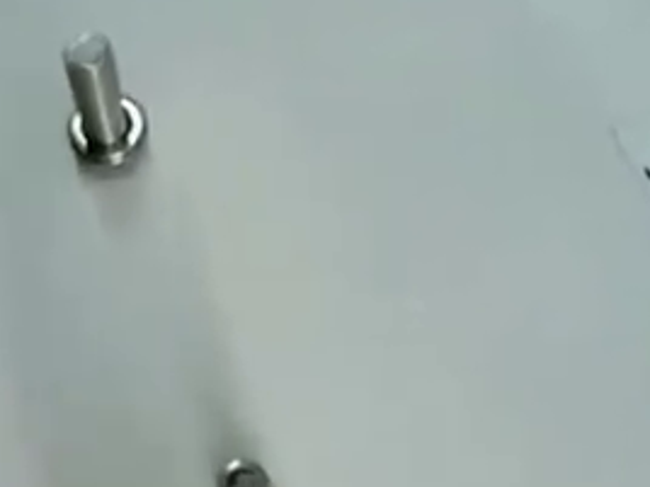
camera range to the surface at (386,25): 29.8 cm
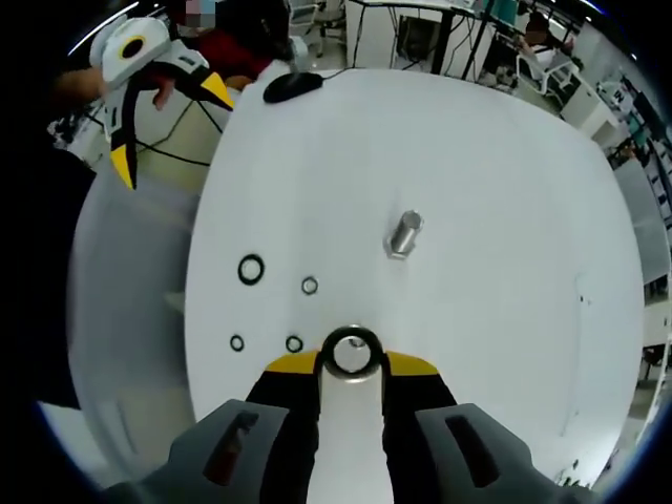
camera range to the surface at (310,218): 24.6 cm
